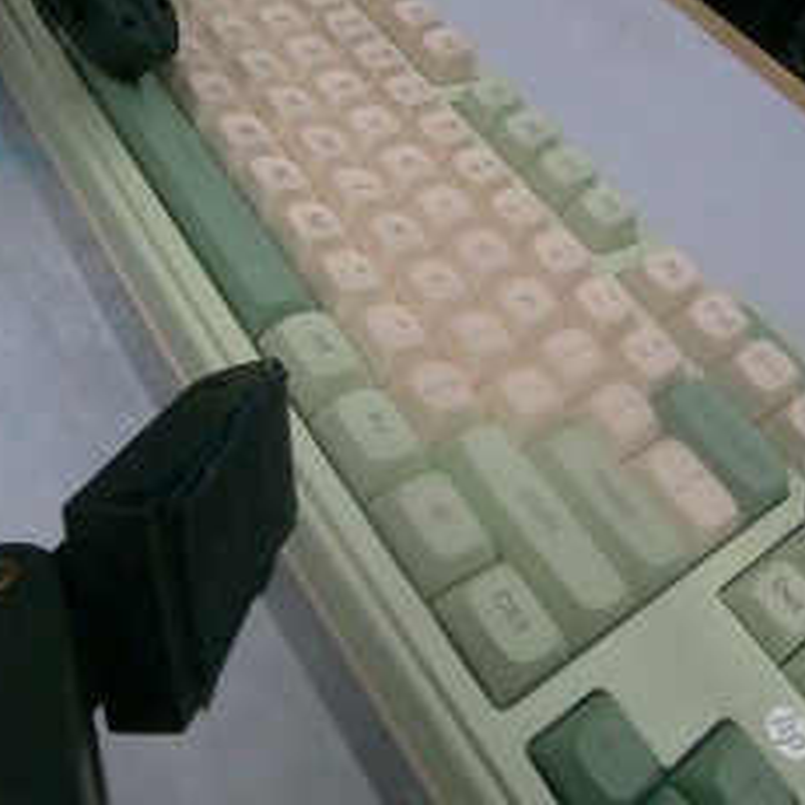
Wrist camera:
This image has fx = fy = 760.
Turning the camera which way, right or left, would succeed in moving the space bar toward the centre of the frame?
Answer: left
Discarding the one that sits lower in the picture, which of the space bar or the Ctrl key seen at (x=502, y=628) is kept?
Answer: the space bar
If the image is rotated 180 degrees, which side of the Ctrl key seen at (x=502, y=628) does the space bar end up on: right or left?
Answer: right
